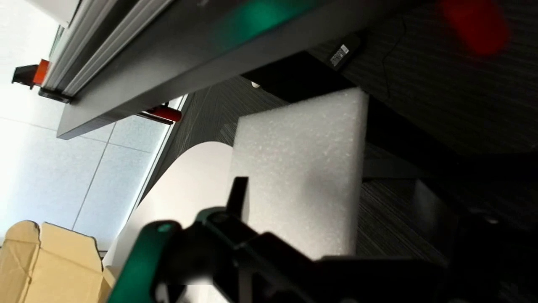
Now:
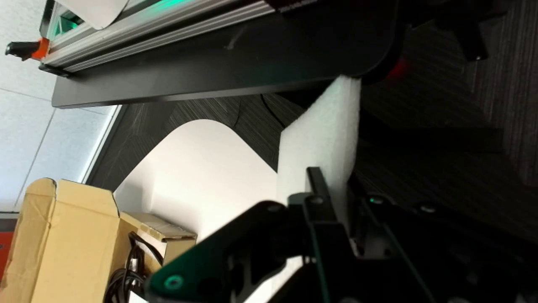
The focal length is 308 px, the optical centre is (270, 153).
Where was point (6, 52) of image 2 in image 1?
[12, 80]
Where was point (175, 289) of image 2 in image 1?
on the gripper
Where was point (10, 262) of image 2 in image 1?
out of view
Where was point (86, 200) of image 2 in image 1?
[69, 250]
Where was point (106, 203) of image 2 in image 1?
[90, 254]
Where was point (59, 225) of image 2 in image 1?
[40, 280]
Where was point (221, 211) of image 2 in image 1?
hidden
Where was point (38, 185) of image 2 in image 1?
[19, 230]
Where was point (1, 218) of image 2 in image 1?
hidden
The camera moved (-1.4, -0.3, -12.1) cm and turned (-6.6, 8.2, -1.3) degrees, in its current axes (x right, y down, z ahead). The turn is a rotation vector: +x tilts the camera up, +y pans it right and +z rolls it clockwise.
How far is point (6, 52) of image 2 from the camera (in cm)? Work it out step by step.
Same point in image 1: (12, 80)
Lens distortion: small
With the camera's turn undone = (12, 80) rotated by (6.6, -8.2, 1.3) degrees = (-85, 19)
Parallax in x = -85 - 6 = -91 px
Pixels from centre = -85 - 270 = -355 px
Depth = (focal length × move right - pixels from centre × move ahead) / parallax = (308 × (-1.4) - (-355) × (-12.1)) / (-91) = (-431.2 - 4295.5) / (-91) = -4726.7 / (-91) = 51.9 cm
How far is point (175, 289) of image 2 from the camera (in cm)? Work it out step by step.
Same point in image 1: it moves with the camera, so can't triangulate
Estimated depth ≈ 8.2 cm
